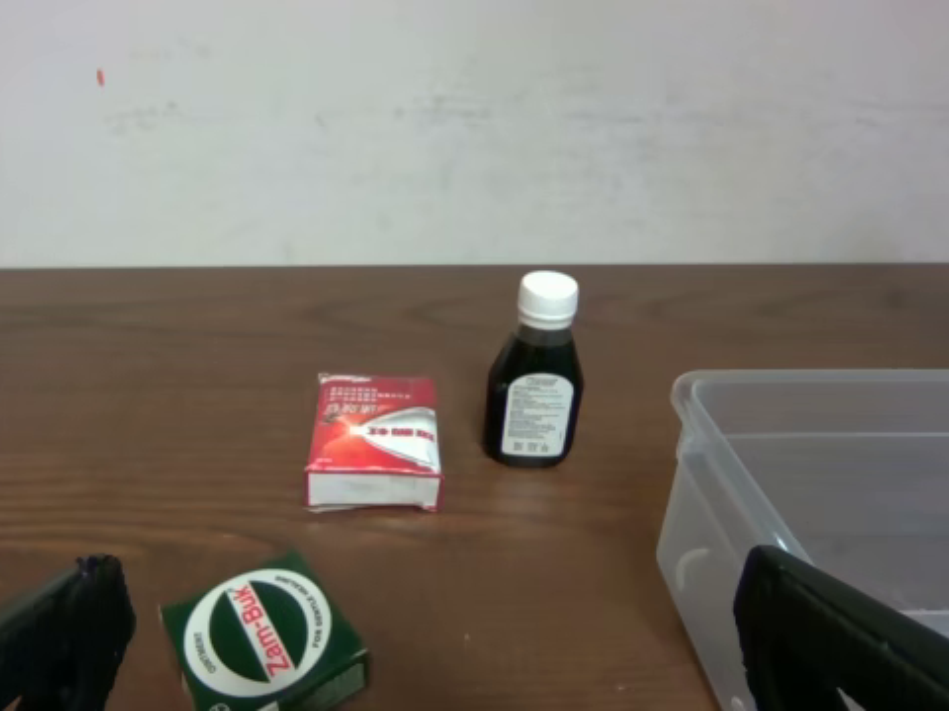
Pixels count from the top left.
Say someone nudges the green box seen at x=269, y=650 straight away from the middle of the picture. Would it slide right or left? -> left
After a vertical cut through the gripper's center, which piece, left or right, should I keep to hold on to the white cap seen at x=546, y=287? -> right
